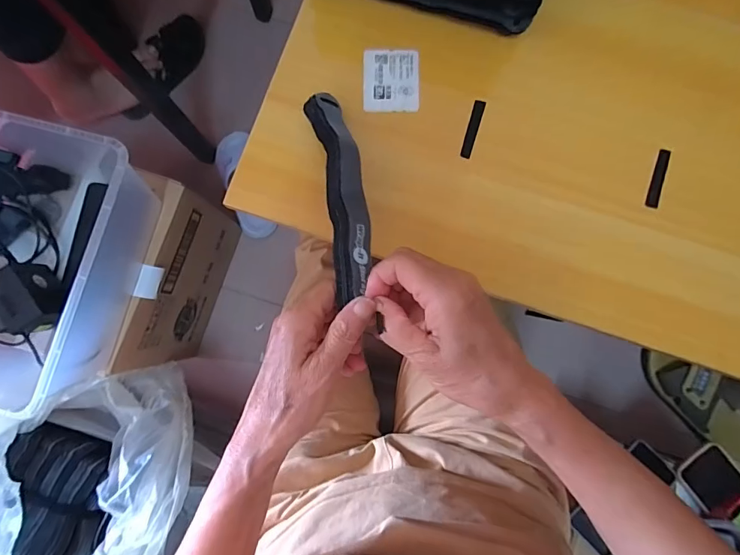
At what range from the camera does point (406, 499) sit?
37.4cm

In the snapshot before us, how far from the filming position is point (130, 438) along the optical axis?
21.68 inches

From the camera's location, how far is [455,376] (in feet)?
0.805

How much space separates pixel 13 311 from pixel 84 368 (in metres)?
0.104

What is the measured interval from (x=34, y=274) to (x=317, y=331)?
1.521 ft

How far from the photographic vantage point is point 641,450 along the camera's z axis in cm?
65.6

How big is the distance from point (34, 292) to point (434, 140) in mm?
495

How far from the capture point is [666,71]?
387mm

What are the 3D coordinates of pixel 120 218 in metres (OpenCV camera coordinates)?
(-0.282, -0.067, 0.459)

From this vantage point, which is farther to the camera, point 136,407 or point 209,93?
point 209,93

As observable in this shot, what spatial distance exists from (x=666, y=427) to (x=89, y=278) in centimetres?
95.8

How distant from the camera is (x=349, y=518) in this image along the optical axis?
366 millimetres

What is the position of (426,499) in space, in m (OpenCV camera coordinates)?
(0.048, 0.192, 0.376)

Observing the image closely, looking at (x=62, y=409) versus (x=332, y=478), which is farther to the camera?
(x=62, y=409)

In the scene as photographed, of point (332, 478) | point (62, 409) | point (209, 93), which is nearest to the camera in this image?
point (332, 478)

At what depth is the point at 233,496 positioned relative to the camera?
0.816 ft

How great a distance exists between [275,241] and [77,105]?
470 millimetres

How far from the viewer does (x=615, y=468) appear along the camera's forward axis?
253 mm

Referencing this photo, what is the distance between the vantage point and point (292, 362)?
0.835ft

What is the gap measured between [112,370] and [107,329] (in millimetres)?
73

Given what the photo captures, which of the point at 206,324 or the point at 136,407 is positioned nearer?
the point at 136,407

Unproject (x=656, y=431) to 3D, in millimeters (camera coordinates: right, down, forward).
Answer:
(528, 283, 815)

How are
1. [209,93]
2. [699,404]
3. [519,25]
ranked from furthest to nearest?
[209,93]
[699,404]
[519,25]
